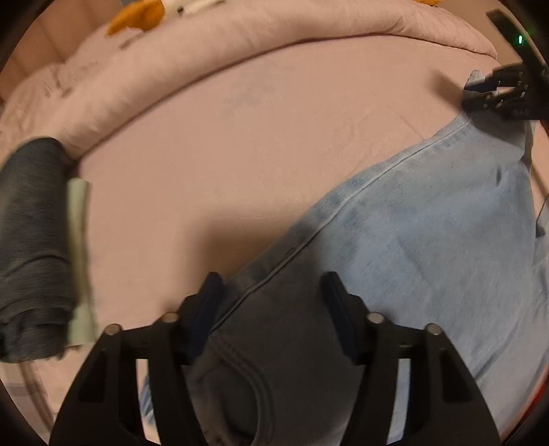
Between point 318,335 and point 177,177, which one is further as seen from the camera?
point 177,177

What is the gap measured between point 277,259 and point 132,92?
0.205 m

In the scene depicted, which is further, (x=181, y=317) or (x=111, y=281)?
(x=111, y=281)

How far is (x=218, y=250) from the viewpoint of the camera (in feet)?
0.346

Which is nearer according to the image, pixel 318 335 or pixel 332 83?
pixel 318 335

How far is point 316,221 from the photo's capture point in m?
0.104

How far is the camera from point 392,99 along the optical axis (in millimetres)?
133

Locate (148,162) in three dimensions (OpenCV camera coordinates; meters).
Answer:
(-0.096, -0.047, 0.135)

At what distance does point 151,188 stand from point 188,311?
3.73 inches

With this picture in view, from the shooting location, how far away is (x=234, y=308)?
9.5 centimetres

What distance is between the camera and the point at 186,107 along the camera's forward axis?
0.501 feet

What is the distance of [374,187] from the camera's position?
4.20 inches

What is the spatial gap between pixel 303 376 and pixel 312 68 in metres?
0.230

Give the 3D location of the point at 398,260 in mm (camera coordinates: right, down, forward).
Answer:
(65, 19, 95)

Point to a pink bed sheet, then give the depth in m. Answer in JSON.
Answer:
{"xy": [240, 144], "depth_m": 0.129}

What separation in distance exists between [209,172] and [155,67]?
137 mm

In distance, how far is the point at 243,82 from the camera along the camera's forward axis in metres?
0.155

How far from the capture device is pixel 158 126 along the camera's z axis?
150mm

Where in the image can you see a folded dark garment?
(31, 247)
